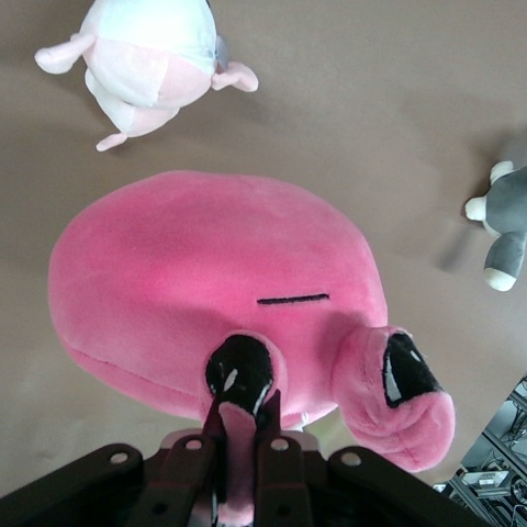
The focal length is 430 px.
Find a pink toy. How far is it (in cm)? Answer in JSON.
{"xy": [200, 286], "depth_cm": 16.8}
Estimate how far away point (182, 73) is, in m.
0.321
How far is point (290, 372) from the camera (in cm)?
16.2
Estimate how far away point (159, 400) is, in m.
0.169
